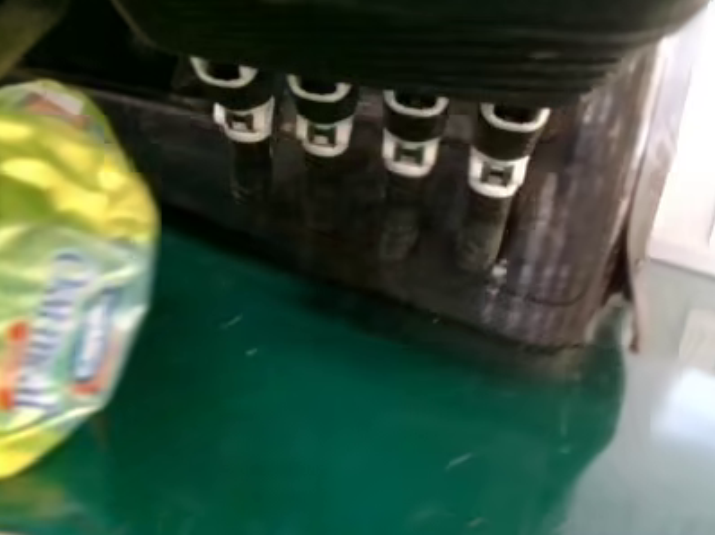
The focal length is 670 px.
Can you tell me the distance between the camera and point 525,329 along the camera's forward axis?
168 mm

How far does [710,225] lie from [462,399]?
0.565m

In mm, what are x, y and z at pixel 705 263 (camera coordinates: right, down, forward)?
(341, -3, 608)

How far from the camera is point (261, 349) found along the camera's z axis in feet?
0.527

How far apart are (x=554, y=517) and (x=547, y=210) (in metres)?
0.078

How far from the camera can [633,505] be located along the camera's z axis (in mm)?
115

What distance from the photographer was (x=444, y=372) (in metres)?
0.166

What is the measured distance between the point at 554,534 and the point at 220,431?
2.37 inches

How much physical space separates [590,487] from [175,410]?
79 mm

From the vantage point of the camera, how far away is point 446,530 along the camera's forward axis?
3.90 inches

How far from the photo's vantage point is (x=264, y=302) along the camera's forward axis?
19.5 cm

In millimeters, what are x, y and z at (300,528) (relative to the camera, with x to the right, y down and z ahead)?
(-8, 38, 94)

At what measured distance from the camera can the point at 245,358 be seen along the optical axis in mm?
152

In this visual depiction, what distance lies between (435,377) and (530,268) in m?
0.036

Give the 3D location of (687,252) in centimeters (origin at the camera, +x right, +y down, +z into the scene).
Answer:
(32.5, -1.4, 61.6)

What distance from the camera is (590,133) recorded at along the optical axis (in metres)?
0.151

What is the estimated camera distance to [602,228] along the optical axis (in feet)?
0.518

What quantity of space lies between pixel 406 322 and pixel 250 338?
54 millimetres
